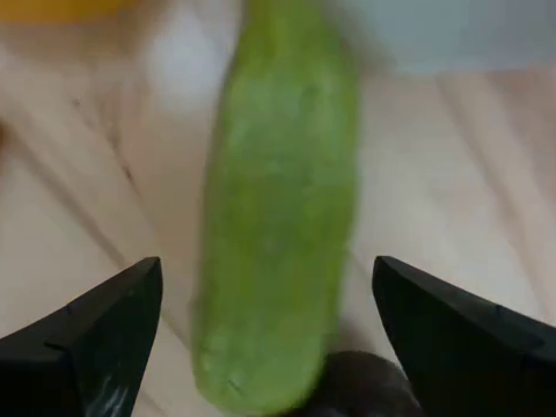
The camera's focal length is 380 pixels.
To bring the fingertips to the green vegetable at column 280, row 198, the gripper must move 0.2 centimeters to the right, 2.5 centimeters up and 0.5 centimeters back.
